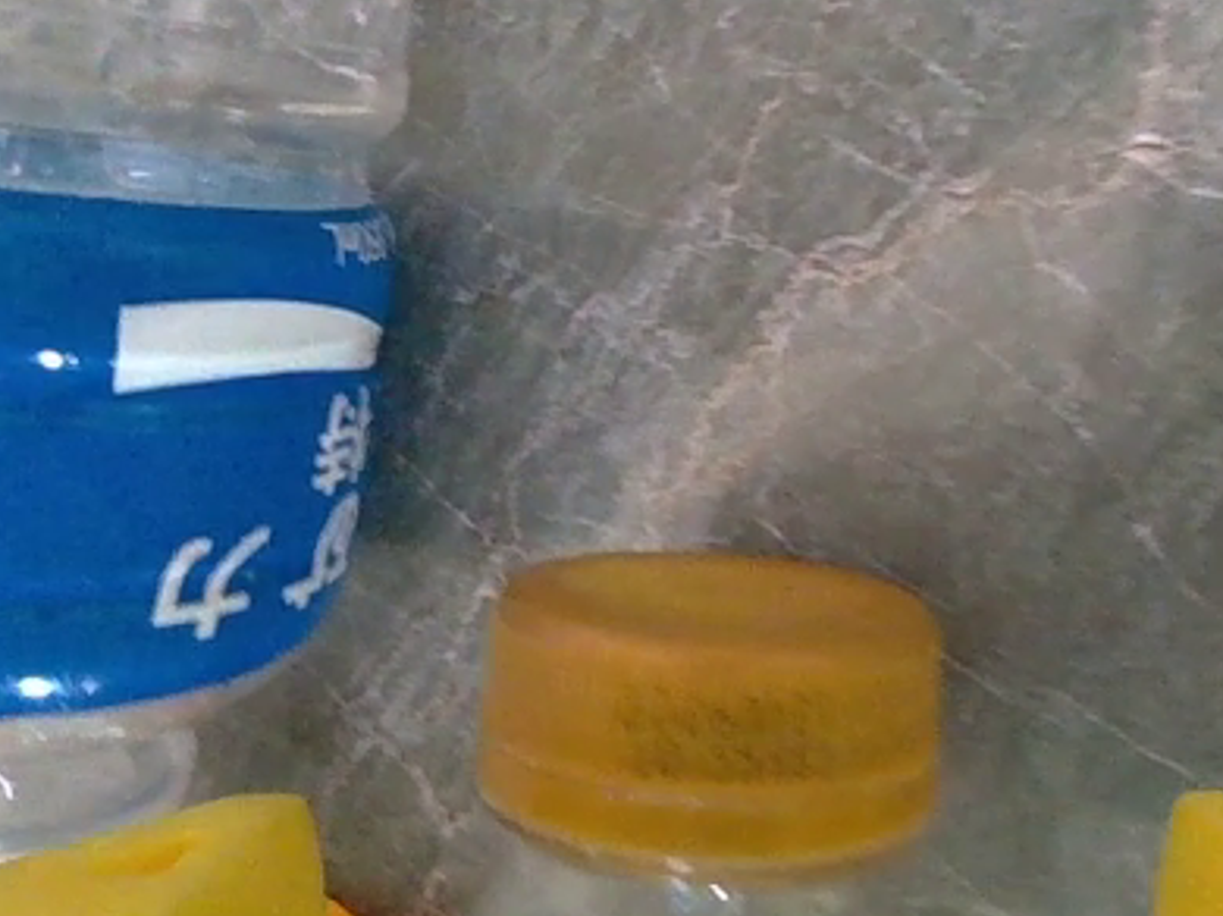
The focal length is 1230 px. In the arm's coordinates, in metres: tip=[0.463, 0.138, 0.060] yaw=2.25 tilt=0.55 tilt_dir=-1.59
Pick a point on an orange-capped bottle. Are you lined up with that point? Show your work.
Orange-capped bottle: pixel (713, 704)
Going straight down, the gripper lands at: (738, 849)
Gap right in the image ≈ -0.001 m
Gap up in the image ≈ 0.012 m
Image right, in the arm's axes = (cos(yaw), sin(yaw)) = (cos(2.25), sin(2.25)) = (-0.628, 0.778)
Image up, in the arm's axes = (-sin(yaw), cos(yaw)) = (-0.778, -0.628)
Move = gap right * image right + gap up * image up = -0.001 * (-0.628, 0.778) + 0.012 * (-0.778, -0.628) = (-0.009, -0.008) m
New position = tip + move = (0.463, 0.138) + (-0.009, -0.008) = (0.454, 0.130) m
Distance to move = sqrt((-0.009)^2 + (-0.008)^2) = 0.012 m
Lined up (within 0.02 m)? 0.012 < 0.02, so yes
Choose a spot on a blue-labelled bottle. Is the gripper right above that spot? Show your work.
Blue-labelled bottle: pixel (32, 459)
Going straight down, the gripper lands at: (738, 849)
Gap right in the image ≈ -0.056 m
Gap up in the image ≈ 0.029 m
Image right, in the arm's axes = (cos(yaw), sin(yaw)) = (cos(2.25), sin(2.25)) = (-0.628, 0.778)
Image up, in the arm's axes = (-sin(yaw), cos(yaw)) = (-0.778, -0.628)
Move = gap right * image right + gap up * image up = -0.056 * (-0.628, 0.778) + 0.029 * (-0.778, -0.628) = (0.013, -0.062) m
New position = tip + move = (0.463, 0.138) + (0.013, -0.062) = (0.476, 0.076) m
Distance to move = sqrt(0.013^2 + (-0.062)^2) = 0.063 m
Lined up (within 0.02 m)? 0.063 >= 0.02, so no
